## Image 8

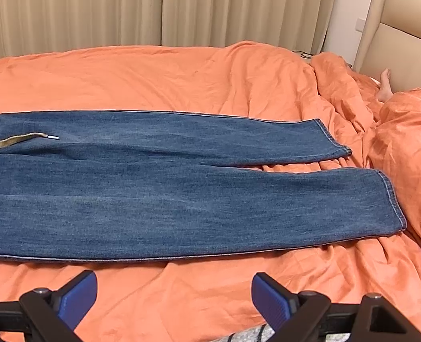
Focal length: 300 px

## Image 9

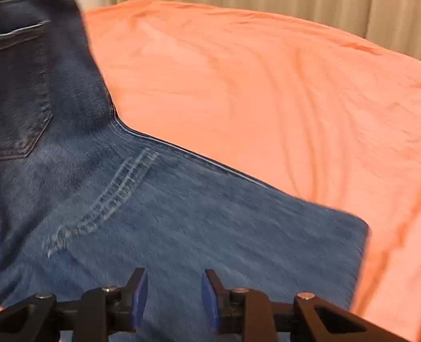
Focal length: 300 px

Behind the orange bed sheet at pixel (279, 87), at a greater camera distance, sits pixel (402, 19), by forty-eight centimetres.
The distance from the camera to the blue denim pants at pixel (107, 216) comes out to twenty-nine centimetres.
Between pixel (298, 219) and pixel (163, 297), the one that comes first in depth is pixel (163, 297).
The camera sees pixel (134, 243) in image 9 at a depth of twenty-seven centimetres.
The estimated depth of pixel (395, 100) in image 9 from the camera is forty-eight centimetres.
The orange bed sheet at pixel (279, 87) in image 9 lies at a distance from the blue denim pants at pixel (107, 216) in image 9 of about thirty-six centimetres.
